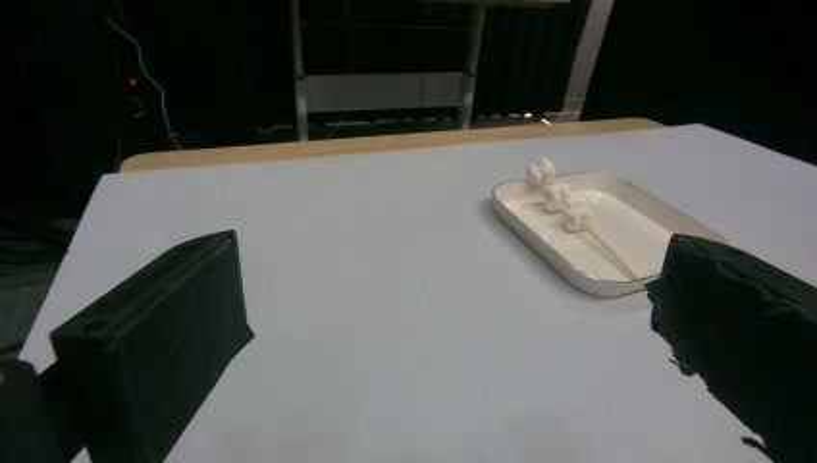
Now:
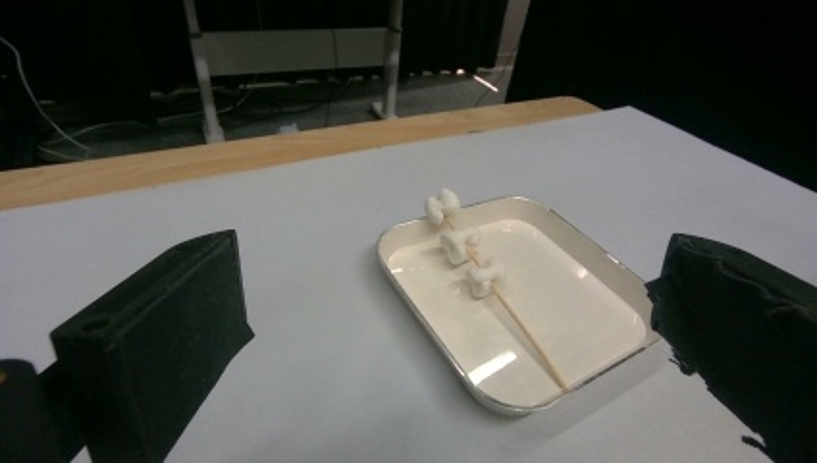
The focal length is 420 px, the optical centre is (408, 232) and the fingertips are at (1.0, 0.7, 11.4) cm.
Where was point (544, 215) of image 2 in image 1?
[621, 186]
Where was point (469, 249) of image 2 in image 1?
[563, 199]
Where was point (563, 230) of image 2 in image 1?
[639, 197]
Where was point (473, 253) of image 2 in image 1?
[566, 202]
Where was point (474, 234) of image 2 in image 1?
[567, 188]
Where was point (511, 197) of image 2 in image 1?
[593, 173]
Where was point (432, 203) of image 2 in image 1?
[533, 168]
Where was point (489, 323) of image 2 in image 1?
[581, 248]
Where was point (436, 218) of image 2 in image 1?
[536, 179]
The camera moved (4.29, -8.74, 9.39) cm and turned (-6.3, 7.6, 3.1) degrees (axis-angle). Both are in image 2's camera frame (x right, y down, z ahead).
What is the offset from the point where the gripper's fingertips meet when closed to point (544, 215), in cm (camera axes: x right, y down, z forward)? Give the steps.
Same point in image 1: (621, 186)
Lens distortion: small
Without the rotation = (621, 186) rotated by (6.3, -7.6, -3.1) degrees = (554, 133)
Parallax in y = 133 − 215 = -82 px
Pixels from centre = 133 − 232 = -99 px
Depth = (focal length × move down − pixels from centre × move ahead) / parallax = (420 × (-8.74) − (-99) × 9.39) / (-82) = (-3670.8 − (-929.61)) / (-82) = -2741.19 / (-82) = 33.4 cm
Right of the camera = (x − centre x) × depth / focal length = (544 − 408) × 33.4 / 420 = 10.8 cm
Down from the camera = (y − centre y) × depth / focal length = (215 − 232) × 33.4 / 420 = -1.4 cm
Offset = (right, down, depth) − fingertips = (10.8, -1.4, 33.4) − (1.0, 0.7, 11.4) = (9.8, -2.1, 22.0) cm
Between the fingers? no
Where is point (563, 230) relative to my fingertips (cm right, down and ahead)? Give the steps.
Same point in image 1: (639, 197)
Lens distortion: small
Without the rotation = (639, 197) rotated by (6.3, -7.6, -3.1) degrees = (571, 143)
Parallax in y = 143 − 230 = -87 px
Pixels from centre = 143 − 232 = -89 px
Depth = (focal length × move down − pixels from centre × move ahead) / parallax = (420 × (-8.74) − (-89) × 9.39) / (-87) = (-3670.8 − (-835.71)) / (-87) = -2835.09 / (-87) = 32.6 cm
Right of the camera = (x − centre x) × depth / focal length = (563 − 408) × 32.6 / 420 = 12.0 cm
Down from the camera = (y − centre y) × depth / focal length = (230 − 232) × 32.6 / 420 = -0.2 cm
Offset = (right, down, depth) − fingertips = (12.0, -0.2, 32.6) − (1.0, 0.7, 11.4) = (11.0, -0.9, 21.2) cm
Between the fingers? no
